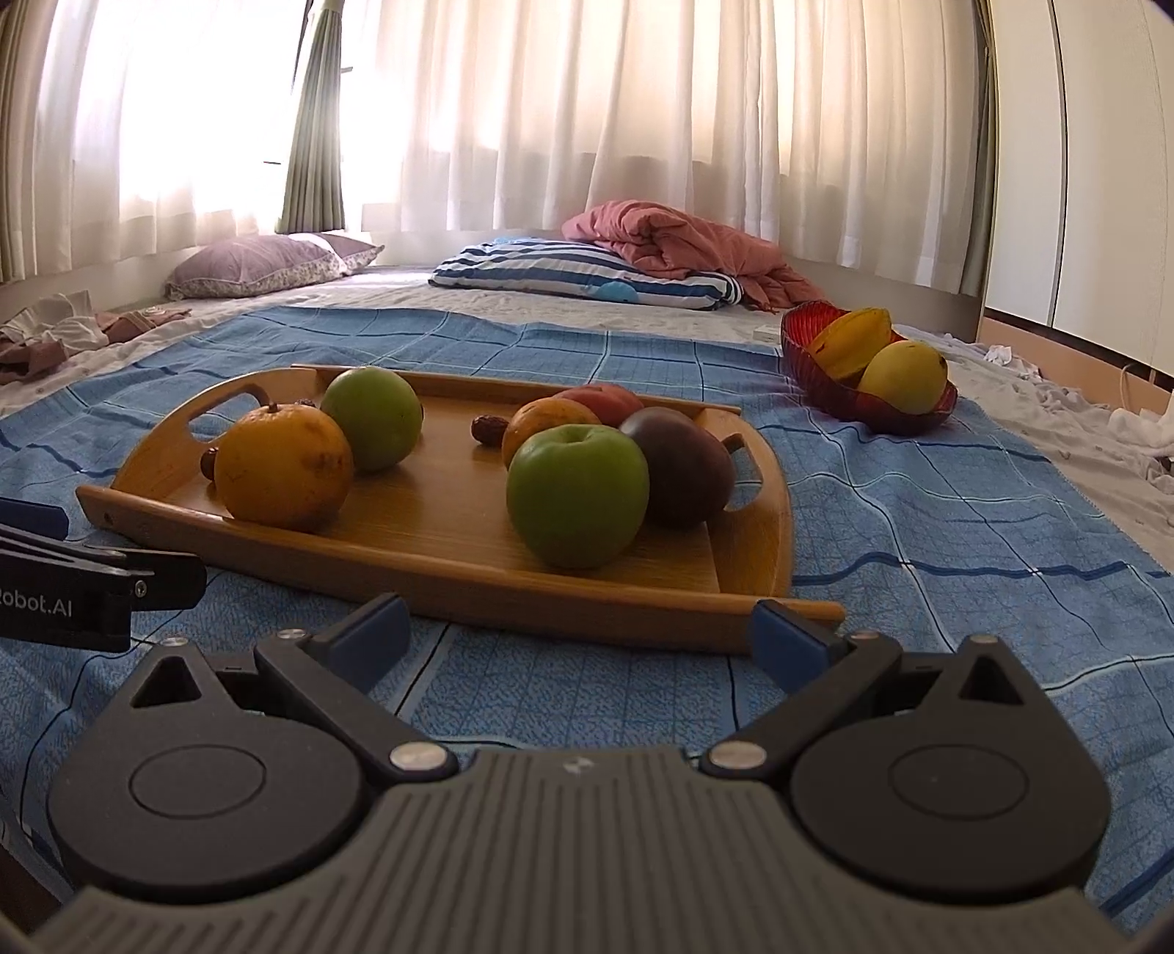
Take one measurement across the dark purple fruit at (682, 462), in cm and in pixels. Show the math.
Real size ≈ 5.7 cm
Edge pixels: (665, 408), (701, 523)
Size in the image = sqrt((701 - 665)^2 + (523 - 408)^2) = 121 px
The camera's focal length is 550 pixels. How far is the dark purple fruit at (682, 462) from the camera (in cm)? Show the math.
Depth = focal length * real size / size in the image = 550 * 5.7 / 121 = 25.9 cm
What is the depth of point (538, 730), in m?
0.156
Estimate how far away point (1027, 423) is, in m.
0.560
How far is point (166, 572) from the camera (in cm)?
13.8
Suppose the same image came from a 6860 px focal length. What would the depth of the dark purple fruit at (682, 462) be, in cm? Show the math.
Depth = focal length * real size / size in the image = 6860 * 5.7 / 121 = 323.2 cm
